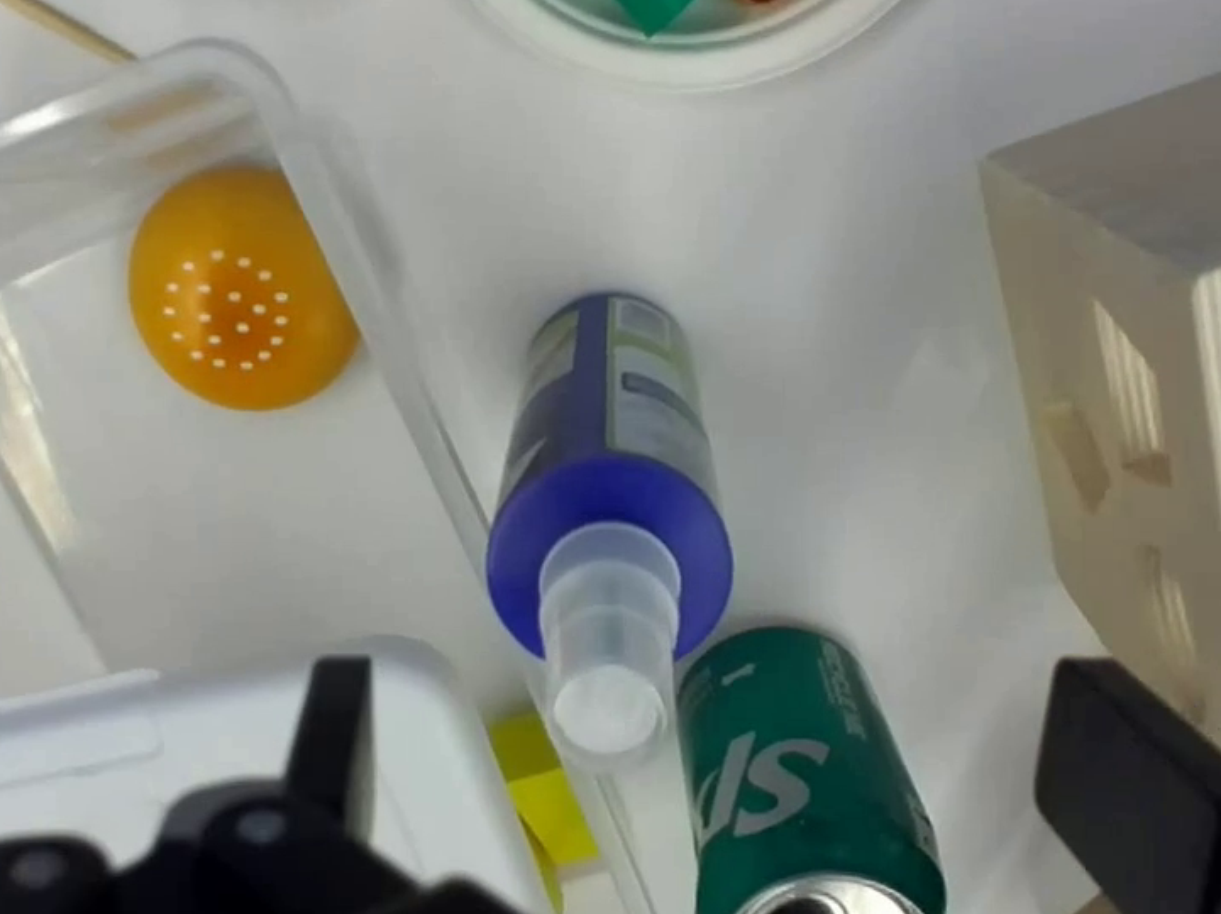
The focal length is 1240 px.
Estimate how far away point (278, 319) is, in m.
0.351
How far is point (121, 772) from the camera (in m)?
0.302
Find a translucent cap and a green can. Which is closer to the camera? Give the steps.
Translucent cap: pixel (608, 578), depth ~ 23.0 cm
Green can: pixel (820, 877), depth ~ 30.7 cm
Depths: 23.0 < 30.7
Closer to the camera: translucent cap
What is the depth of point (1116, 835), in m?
0.143
